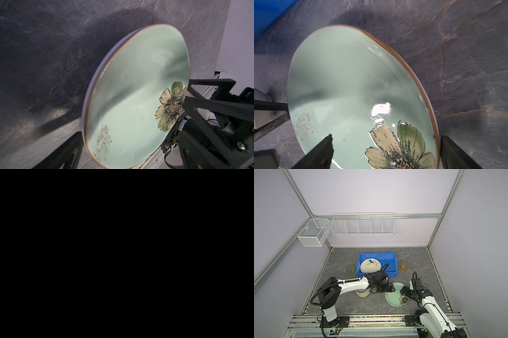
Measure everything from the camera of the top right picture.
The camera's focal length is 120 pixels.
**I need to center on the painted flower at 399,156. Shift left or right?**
right

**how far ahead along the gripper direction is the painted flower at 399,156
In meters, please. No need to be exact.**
0.01

